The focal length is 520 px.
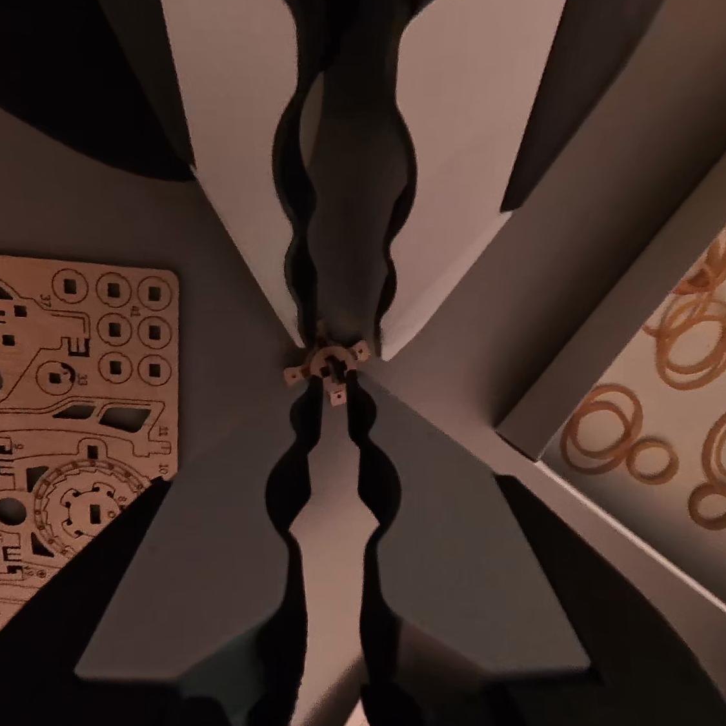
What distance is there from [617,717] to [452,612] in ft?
0.071

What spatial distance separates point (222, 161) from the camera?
0.117 metres

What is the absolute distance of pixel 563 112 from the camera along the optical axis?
99mm

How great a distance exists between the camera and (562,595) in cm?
7.1

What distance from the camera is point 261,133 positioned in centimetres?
11.2

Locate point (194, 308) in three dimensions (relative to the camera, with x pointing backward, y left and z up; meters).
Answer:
(-0.169, 0.055, 0.017)

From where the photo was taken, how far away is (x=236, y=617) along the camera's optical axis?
66mm

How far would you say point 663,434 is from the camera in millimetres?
203

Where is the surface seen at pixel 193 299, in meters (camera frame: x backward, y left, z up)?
(-0.168, 0.055, 0.019)

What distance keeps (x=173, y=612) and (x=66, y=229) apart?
0.134 m

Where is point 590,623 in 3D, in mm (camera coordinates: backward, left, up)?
(-67, -31, -35)

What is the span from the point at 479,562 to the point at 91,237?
14.7 cm

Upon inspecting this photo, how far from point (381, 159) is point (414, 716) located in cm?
20.7

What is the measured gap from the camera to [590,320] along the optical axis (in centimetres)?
18.6

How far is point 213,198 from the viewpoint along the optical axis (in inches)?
4.89

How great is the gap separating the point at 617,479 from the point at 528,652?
0.161m

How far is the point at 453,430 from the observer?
19.1 centimetres
